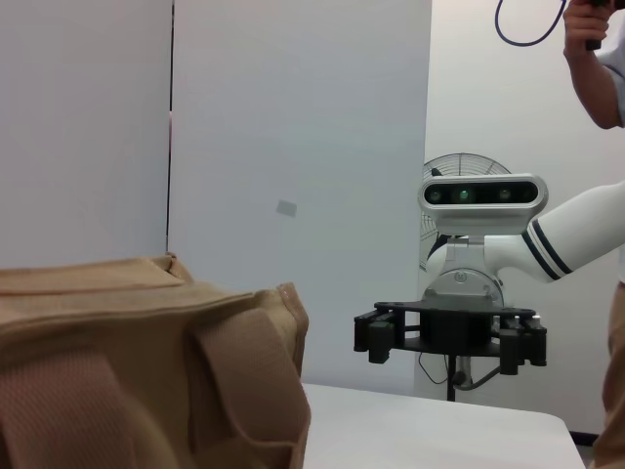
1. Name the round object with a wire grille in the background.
A fan.
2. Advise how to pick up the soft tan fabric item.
Pinch a strap or its top edge.
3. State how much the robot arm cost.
Can't tell from the photo.
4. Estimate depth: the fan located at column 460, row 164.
267.8 cm
